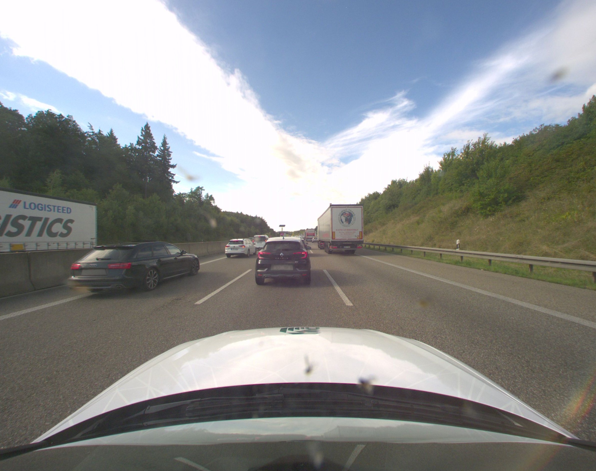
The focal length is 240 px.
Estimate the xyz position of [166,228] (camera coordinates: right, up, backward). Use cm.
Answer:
(-2904, 155, -5321)

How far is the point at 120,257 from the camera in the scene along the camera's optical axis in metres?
6.44

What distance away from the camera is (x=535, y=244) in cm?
1314

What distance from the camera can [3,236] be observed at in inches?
469

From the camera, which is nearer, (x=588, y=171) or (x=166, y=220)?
(x=588, y=171)

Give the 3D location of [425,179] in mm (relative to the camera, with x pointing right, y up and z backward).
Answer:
(25654, 11169, -48973)

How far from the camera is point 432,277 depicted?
8.74 m

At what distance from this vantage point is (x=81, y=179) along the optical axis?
2134 inches

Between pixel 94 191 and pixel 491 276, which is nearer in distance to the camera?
pixel 491 276

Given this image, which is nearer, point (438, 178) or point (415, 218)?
point (415, 218)

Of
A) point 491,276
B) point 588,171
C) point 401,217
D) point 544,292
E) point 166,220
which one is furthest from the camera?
point 166,220

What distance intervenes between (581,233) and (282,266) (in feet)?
49.0

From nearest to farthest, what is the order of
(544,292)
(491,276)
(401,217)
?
(544,292) → (491,276) → (401,217)

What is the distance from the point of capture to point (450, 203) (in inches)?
1294

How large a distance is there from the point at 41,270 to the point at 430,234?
26528 mm

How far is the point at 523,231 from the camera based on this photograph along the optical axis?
15153mm

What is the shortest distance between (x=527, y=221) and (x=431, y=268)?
1043cm

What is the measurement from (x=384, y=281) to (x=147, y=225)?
168ft

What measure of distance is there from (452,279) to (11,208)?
67.3 ft

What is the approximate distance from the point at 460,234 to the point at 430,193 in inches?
1001

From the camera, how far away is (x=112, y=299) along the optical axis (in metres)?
6.20

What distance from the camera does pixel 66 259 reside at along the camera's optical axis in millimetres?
8468

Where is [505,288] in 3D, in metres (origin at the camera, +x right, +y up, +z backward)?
(5.91, -1.48, -6.96)
